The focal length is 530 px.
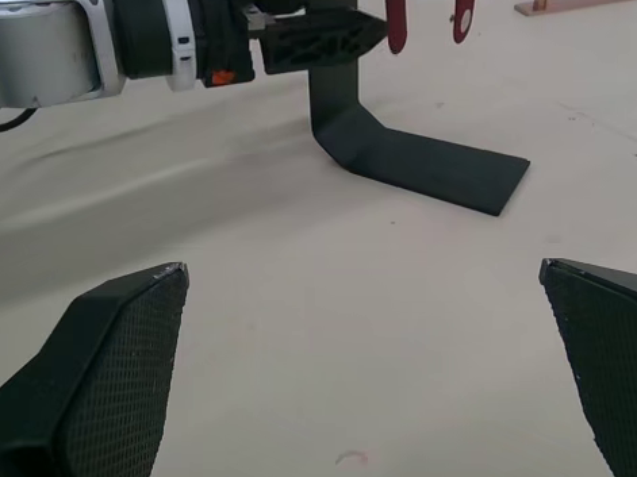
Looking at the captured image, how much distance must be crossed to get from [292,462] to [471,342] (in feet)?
0.267

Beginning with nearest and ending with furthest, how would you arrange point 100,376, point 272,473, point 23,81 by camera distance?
point 100,376, point 272,473, point 23,81

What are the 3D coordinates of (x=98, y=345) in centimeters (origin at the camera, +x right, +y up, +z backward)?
(-2.7, -1.3, -6.6)

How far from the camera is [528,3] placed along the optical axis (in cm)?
50.3

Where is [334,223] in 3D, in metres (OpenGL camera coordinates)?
(0.008, 0.008, -0.273)

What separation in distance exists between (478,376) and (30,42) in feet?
0.742

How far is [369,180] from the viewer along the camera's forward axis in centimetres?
30.1

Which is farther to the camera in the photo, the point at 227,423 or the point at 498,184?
the point at 498,184

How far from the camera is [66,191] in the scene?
1.038ft

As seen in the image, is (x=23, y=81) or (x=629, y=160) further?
(x=629, y=160)

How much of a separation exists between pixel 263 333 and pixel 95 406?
158mm

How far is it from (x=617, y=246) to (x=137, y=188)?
25.4cm

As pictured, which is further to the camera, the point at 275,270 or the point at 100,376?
the point at 275,270

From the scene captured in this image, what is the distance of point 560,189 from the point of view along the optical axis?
0.916 feet

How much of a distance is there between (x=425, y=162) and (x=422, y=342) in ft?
0.416

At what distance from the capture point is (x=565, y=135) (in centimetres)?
32.0

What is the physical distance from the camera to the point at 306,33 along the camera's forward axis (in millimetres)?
249

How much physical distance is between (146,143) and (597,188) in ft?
0.894

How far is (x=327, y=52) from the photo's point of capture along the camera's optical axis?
26.2 centimetres

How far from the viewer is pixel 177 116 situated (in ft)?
1.246

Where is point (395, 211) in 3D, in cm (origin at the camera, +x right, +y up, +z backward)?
(4.0, 1.4, -27.6)

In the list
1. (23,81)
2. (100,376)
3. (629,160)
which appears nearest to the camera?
(100,376)

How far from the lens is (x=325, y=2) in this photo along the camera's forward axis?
26.3 centimetres
